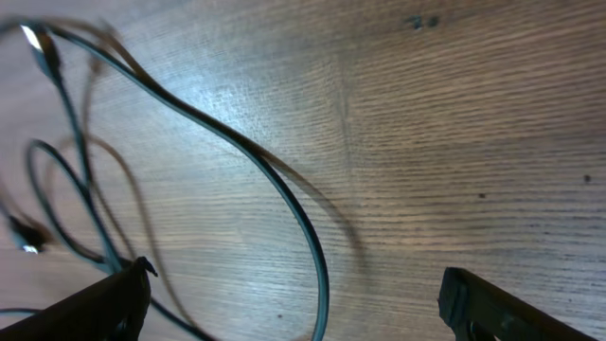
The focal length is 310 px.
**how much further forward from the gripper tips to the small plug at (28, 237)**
The remaining forward travel before the fingers are even with the small plug at (28, 237) is 16.7cm.

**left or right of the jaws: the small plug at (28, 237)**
The small plug at (28, 237) is positioned to the gripper's left.

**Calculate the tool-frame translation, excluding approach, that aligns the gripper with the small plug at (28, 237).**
The sideways and vertical offset from the gripper's axis to the small plug at (28, 237) is 26.4cm to the left and 11.0cm down.

